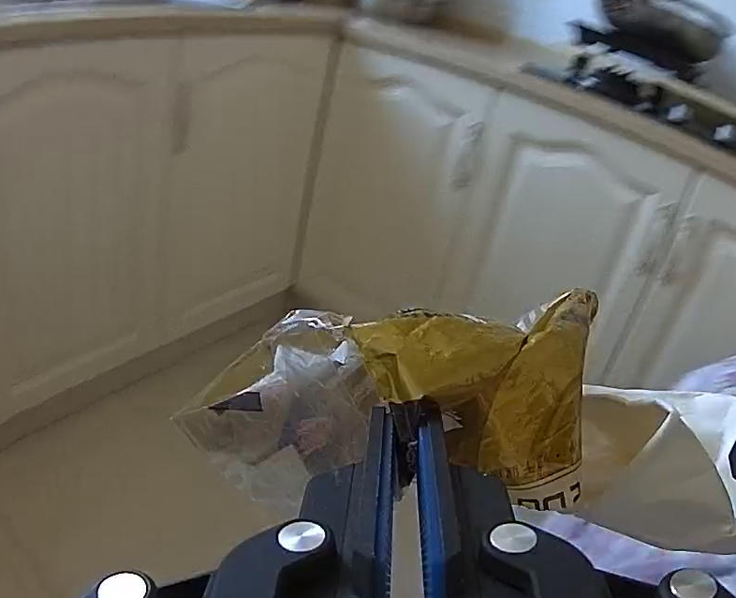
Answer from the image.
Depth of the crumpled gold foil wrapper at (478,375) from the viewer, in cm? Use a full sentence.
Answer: From the lens, the crumpled gold foil wrapper at (478,375) is about 12.8 cm away.
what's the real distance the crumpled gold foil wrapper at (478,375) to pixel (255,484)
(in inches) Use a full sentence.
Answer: The crumpled gold foil wrapper at (478,375) and pixel (255,484) sit about 2.3 in from each other.
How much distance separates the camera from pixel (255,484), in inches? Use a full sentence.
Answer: Looking through the camera, pixel (255,484) is about 5.3 in away.
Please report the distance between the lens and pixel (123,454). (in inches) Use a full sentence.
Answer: The range from the camera to pixel (123,454) is 41.6 in.
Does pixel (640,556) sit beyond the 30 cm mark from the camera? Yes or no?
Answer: No.
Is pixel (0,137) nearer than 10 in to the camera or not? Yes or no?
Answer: No.
